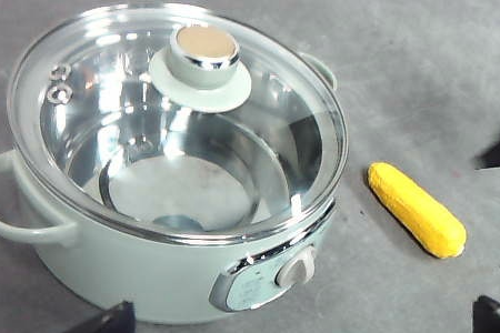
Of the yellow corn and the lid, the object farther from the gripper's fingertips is the yellow corn.
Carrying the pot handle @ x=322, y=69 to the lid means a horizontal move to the left in the frame.
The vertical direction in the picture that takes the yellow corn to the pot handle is up.
